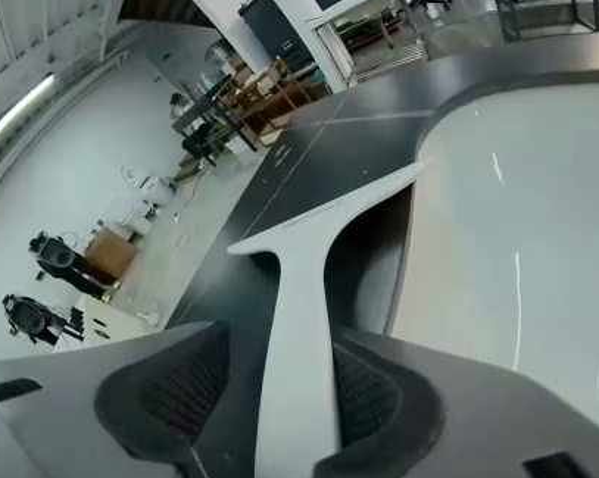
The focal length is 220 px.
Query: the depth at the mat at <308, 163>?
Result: 8.8 in
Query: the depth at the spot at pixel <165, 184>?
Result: 135.1 in
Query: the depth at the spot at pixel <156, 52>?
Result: 123.9 in
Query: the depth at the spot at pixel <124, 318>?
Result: 60.2 in
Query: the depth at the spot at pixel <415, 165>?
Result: 5.8 in
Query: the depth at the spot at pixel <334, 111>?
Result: 10.2 in
